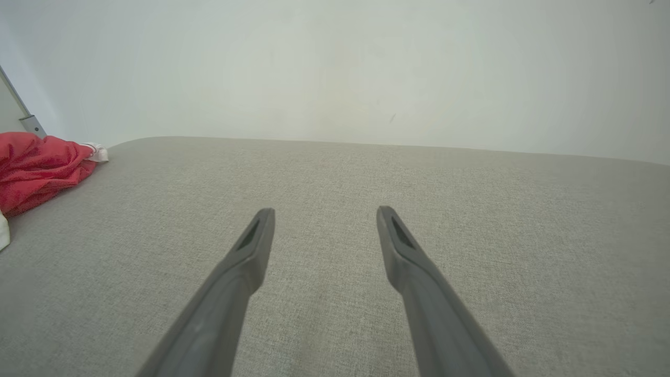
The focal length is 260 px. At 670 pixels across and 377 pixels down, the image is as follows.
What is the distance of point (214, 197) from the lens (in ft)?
0.955

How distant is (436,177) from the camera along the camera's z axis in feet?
1.001

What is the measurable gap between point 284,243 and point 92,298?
0.163m

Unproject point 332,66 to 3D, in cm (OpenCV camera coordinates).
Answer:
(-0.3, -25.3, 53.2)

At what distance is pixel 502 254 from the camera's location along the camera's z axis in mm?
202

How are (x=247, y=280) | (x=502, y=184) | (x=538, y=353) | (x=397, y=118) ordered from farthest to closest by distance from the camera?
1. (x=397, y=118)
2. (x=502, y=184)
3. (x=538, y=353)
4. (x=247, y=280)

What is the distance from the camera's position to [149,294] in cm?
20.2

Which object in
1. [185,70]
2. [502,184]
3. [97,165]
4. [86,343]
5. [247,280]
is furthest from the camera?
[185,70]

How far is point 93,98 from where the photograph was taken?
0.758 m

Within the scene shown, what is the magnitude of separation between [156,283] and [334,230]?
155mm

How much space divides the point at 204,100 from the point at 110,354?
2.035 ft

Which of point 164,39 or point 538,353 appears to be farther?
point 164,39

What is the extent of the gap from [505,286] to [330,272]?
128 millimetres

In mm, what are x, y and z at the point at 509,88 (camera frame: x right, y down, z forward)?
(325, -184, 465)

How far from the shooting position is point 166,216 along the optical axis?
27.2 cm

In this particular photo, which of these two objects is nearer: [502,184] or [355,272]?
[355,272]

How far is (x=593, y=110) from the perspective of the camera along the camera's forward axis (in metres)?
0.440

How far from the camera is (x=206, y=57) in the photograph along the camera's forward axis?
1.946 ft

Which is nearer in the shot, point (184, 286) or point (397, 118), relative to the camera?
point (184, 286)

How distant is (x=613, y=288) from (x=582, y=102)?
428mm

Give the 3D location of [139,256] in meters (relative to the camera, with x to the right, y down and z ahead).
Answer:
(-0.180, 0.063, 0.232)

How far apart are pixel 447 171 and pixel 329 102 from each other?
341mm

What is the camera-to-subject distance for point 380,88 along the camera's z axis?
1.735ft
